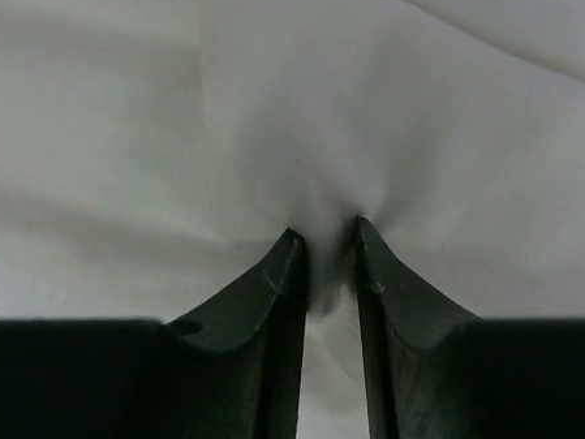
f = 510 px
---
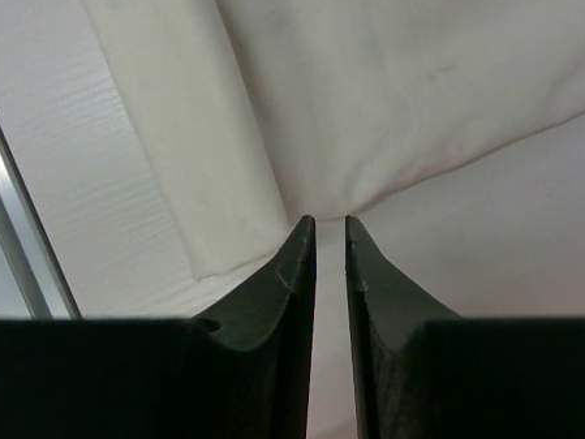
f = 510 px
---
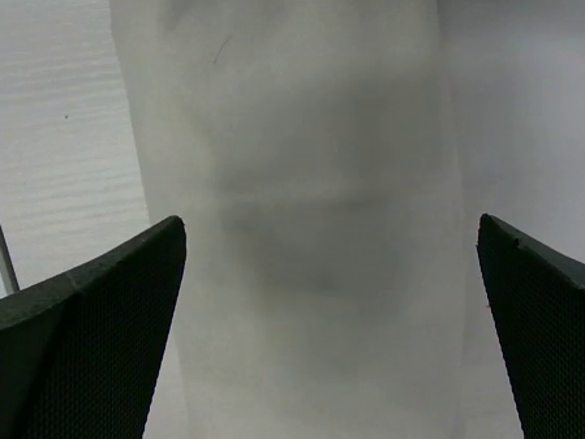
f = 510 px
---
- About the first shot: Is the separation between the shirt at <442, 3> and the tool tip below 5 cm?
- nope
